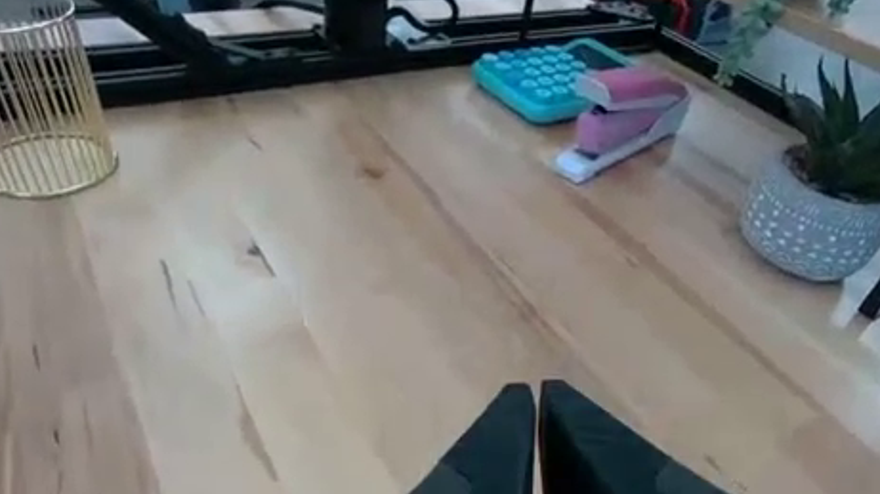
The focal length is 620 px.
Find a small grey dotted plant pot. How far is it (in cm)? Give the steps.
Location: (816, 233)
Edges: (749, 199), (877, 251)
Size in pixels = √((877 − 749)² + (251 − 199)²) = 138 px
Real size ≈ 8.6 cm
Distance from the camera = focal length × real size ÷ size in pixels = 620 × 8.6 ÷ 138 = 38.6 cm
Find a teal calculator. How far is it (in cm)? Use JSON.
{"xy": [527, 75], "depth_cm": 55.9}
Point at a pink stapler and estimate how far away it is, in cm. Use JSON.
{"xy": [642, 100], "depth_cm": 48.2}
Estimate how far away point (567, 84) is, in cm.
56.1
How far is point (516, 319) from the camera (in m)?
0.360
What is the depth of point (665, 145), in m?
0.548
